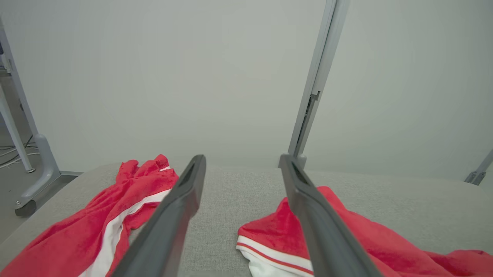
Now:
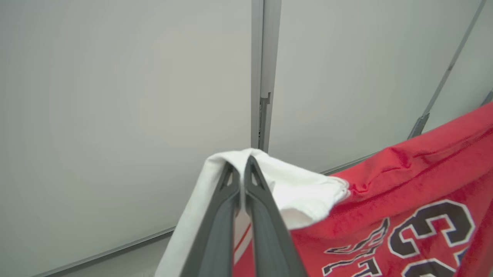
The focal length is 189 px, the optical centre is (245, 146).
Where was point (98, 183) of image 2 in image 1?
[195, 113]
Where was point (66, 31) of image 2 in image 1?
[219, 14]
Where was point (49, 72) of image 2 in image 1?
[202, 34]
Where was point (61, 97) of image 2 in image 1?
[201, 50]
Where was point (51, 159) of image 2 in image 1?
[179, 86]
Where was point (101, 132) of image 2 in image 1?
[211, 78]
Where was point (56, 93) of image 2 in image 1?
[200, 47]
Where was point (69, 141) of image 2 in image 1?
[193, 77]
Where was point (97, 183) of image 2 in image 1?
[194, 112]
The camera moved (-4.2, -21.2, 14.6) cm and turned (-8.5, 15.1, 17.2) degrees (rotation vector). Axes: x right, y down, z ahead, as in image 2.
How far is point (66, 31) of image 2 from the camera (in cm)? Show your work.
In image 1: (219, 14)
Lens distortion: too large to triangulate
Depth ≈ 27.7 cm
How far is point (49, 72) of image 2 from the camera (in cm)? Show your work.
In image 1: (202, 34)
Lens distortion: too large to triangulate
Depth ≈ 29.2 cm
